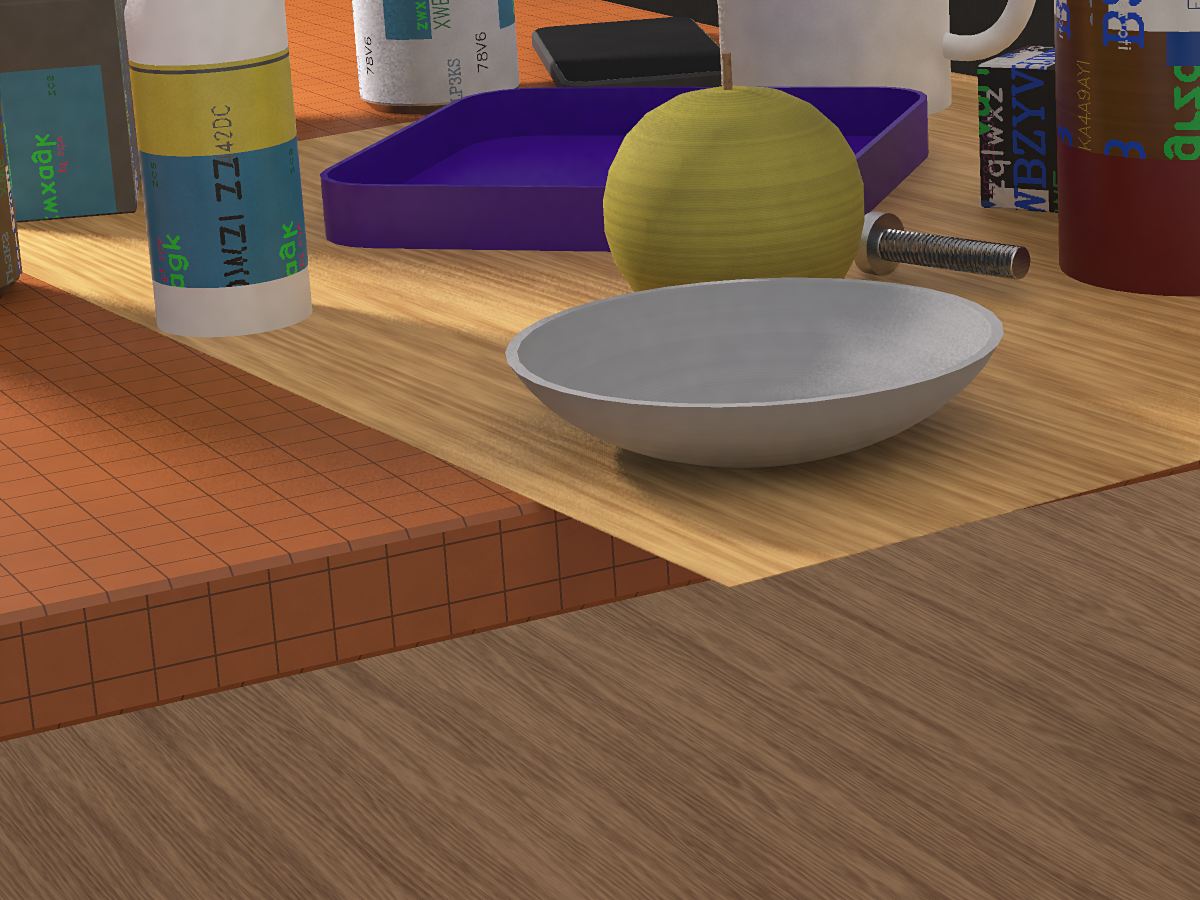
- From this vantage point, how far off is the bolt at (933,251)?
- ~90.5 cm
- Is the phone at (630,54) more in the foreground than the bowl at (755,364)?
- No
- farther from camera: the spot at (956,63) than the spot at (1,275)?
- Yes
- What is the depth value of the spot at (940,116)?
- ~116.2 cm
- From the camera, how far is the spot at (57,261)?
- ~101.4 cm
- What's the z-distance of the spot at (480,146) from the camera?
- ~114.5 cm
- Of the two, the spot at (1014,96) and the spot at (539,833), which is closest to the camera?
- The spot at (1014,96)
